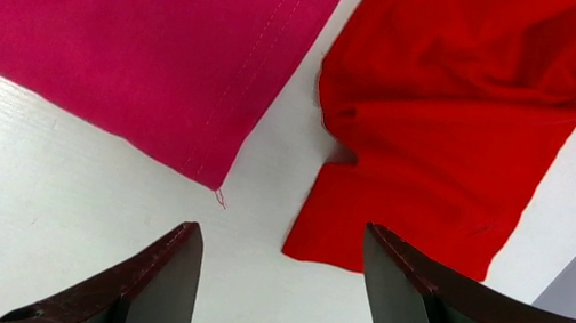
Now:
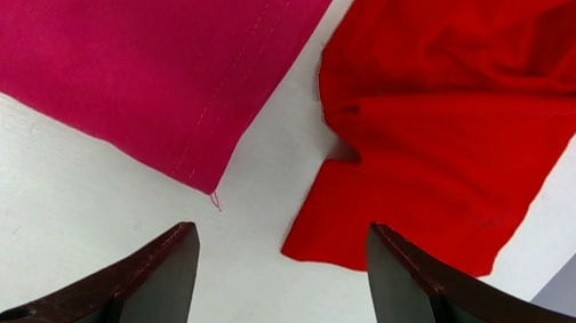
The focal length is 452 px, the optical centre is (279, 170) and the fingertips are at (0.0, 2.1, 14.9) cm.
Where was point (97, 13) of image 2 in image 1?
[118, 20]
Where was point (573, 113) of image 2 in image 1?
[561, 123]
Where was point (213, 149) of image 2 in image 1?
[220, 148]
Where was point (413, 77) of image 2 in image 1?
[406, 85]
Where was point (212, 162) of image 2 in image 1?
[218, 160]
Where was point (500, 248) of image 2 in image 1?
[493, 254]
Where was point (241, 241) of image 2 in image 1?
[244, 239]
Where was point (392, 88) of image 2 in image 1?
[387, 94]
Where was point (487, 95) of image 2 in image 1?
[478, 103]
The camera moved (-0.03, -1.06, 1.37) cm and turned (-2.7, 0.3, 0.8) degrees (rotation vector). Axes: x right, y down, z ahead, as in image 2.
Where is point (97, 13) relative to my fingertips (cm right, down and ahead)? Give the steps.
Same point in image 1: (118, 20)
Lens distortion: small
Corrected for the turn = (118, 20) rotated by (2.7, -0.3, -0.8) degrees = (110, -2)
Disparity in y = -2 - 13 = -15 px
Pixels from centre = -2 - 170 = -172 px
Depth = (focal length * move down - pixels from centre * move ahead) / disparity = (452 * (-1.06) - (-172) * 1.37) / (-15) = (-479.12 - (-235.64)) / (-15) = -243.48 / (-15) = 16.2 cm
Right of the camera = (x - centre x) * depth / focal length = (97 - 279) * 16.2 / 452 = -6.5 cm
Down from the camera = (y - centre y) * depth / focal length = (13 - 170) * 16.2 / 452 = -5.6 cm
Offset = (right, down, depth) - fingertips = (-6.5, -5.6, 16.2) - (0.0, 2.1, 14.9) = (-6.5, -7.7, 1.3) cm
Between the fingers? no
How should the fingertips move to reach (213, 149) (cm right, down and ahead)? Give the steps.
Same point in image 1: (220, 148)
Lens distortion: small
Corrected for the turn = (220, 148) rotated by (2.7, -0.3, -0.8) degrees = (217, 127)
Disparity in y = 127 - 149 = -22 px
Pixels from centre = 127 - 170 = -43 px
Depth = (focal length * move down - pixels from centre * move ahead) / disparity = (452 * (-1.06) - (-43) * 1.37) / (-22) = (-479.12 - (-58.91)) / (-22) = -420.21 / (-22) = 19.1 cm
Right of the camera = (x - centre x) * depth / focal length = (213 - 279) * 19.1 / 452 = -2.8 cm
Down from the camera = (y - centre y) * depth / focal length = (149 - 170) * 19.1 / 452 = -0.9 cm
Offset = (right, down, depth) - fingertips = (-2.8, -0.9, 19.1) - (0.0, 2.1, 14.9) = (-2.8, -3.0, 4.2) cm
Between the fingers? no
